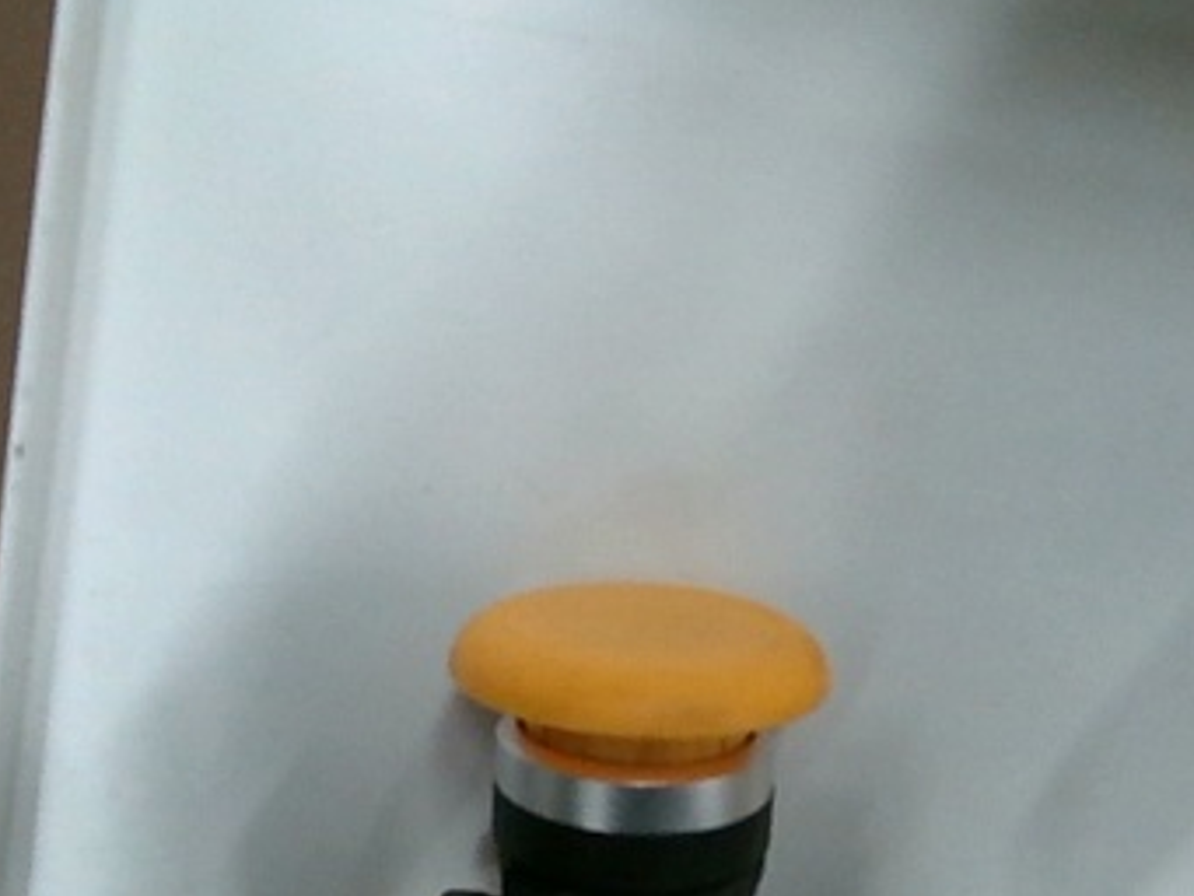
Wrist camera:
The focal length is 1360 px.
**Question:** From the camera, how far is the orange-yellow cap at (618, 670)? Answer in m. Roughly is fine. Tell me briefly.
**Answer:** In camera coordinates, the orange-yellow cap at (618, 670) has a depth of 0.14 m.

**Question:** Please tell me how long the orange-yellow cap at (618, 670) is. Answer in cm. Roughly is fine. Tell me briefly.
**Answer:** The real-world length of the orange-yellow cap at (618, 670) comes to approximately 4 cm.

